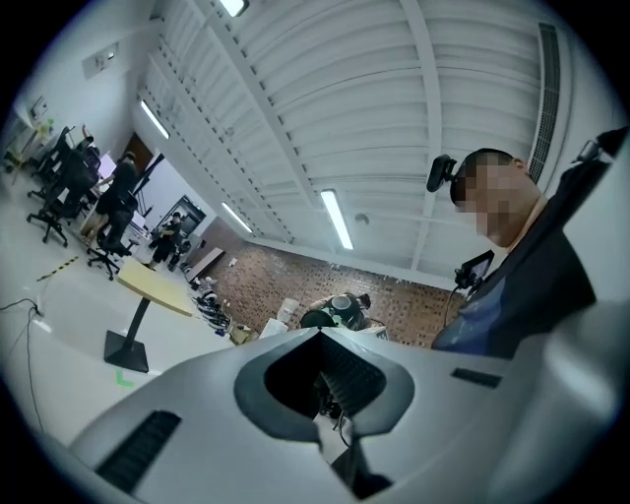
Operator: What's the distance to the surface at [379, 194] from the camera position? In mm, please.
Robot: Roughly 1803 millimetres.
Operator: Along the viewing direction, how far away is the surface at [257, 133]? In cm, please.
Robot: Depth: 173.8 centimetres.
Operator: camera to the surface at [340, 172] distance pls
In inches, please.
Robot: The camera is 71.8 inches from the surface at [340, 172].
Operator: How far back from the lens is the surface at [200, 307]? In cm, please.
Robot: Estimated at 287.3 centimetres.
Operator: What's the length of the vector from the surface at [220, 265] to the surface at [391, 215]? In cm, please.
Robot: Just about 561.3 centimetres.
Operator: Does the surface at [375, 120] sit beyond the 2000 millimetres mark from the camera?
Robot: No.
